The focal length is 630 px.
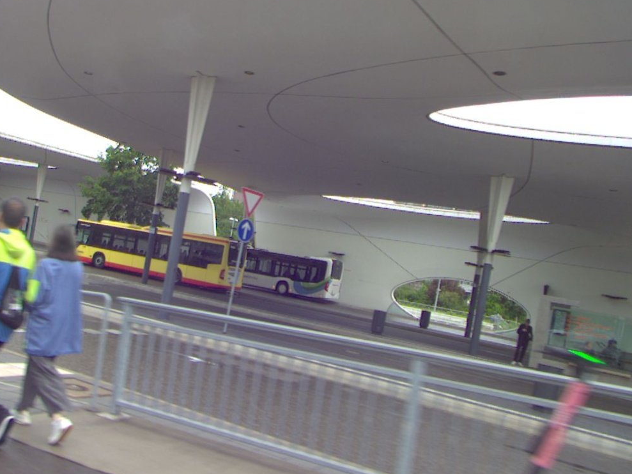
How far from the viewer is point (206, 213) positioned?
2122 inches

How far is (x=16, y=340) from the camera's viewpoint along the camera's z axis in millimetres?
4184

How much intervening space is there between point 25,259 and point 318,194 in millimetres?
34018

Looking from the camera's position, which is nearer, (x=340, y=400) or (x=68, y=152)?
(x=340, y=400)

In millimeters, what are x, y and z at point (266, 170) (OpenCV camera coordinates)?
(-2604, -3244, 32323)

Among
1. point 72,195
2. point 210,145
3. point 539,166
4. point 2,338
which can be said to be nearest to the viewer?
point 2,338

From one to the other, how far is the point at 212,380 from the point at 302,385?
2121 millimetres

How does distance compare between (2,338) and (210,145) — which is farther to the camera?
(210,145)

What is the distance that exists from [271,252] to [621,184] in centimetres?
3139

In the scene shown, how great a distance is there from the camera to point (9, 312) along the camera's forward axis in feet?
13.2

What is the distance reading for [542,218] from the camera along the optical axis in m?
33.2

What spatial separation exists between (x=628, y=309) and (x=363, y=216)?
17.4 metres

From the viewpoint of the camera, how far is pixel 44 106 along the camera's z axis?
25494 millimetres

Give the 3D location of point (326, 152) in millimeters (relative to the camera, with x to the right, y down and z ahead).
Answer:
(356, -3180, 25202)

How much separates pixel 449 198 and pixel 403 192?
2.19 m

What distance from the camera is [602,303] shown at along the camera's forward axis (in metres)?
41.9

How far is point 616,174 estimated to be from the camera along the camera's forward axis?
74.1 ft

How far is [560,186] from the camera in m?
24.8

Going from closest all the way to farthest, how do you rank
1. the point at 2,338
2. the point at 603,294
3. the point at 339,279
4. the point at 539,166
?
the point at 2,338
the point at 539,166
the point at 603,294
the point at 339,279

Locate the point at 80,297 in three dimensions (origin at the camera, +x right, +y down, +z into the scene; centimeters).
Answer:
(-176, 43, 453)

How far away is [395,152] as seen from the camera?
23.6m

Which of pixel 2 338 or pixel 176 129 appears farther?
pixel 176 129

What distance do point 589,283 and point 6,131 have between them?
39.4 meters
